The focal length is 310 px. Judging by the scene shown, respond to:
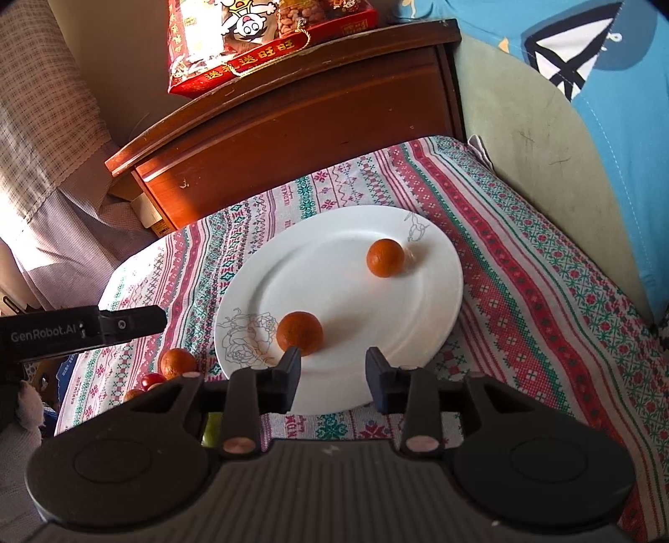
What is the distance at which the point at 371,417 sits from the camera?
17.1 cm

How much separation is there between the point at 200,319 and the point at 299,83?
0.901 feet

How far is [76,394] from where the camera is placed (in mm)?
270

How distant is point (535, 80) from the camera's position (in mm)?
159

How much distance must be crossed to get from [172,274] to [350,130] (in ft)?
0.941

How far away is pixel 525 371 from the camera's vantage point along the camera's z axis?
0.147 m

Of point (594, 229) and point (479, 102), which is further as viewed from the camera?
point (479, 102)

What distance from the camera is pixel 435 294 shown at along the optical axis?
7.94 inches

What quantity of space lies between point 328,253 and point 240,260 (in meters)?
0.099

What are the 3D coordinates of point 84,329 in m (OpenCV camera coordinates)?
(-0.109, 0.022, 0.105)

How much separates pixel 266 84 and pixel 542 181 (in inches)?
11.60

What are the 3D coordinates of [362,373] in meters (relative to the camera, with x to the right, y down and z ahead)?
(0.020, 0.057, 0.183)

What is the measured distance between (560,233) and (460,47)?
0.781ft

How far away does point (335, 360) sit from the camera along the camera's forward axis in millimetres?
201

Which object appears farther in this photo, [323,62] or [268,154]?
[268,154]

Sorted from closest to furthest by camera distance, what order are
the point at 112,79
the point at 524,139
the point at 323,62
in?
the point at 524,139, the point at 323,62, the point at 112,79

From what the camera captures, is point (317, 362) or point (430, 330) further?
point (317, 362)

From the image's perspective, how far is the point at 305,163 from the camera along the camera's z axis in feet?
1.233

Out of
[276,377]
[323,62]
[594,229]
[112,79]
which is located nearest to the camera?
[276,377]

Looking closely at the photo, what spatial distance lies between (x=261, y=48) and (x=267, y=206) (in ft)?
0.993

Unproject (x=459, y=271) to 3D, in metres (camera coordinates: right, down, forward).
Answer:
(0.089, -0.006, 0.201)

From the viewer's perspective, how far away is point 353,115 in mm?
333

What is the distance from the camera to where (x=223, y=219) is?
386 millimetres
